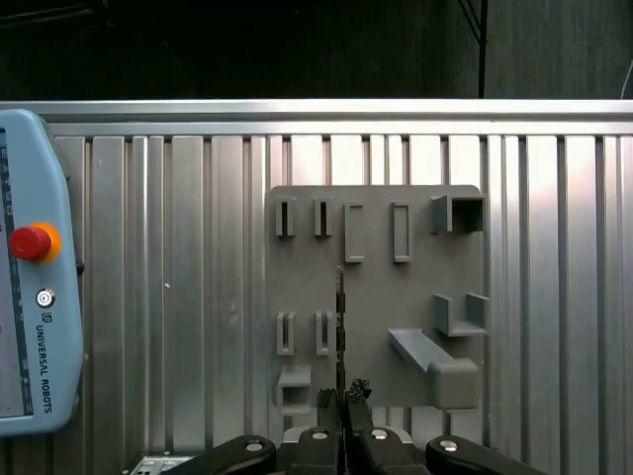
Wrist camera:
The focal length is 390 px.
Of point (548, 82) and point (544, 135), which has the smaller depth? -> point (544, 135)
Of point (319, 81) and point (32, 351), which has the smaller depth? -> point (32, 351)
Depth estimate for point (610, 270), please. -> approx. 39.0 cm
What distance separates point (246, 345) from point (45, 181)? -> approx. 23.6 cm
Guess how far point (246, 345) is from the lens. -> approx. 38.6 cm
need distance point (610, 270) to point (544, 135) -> approx. 15.2 cm
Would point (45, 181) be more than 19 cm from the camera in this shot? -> yes
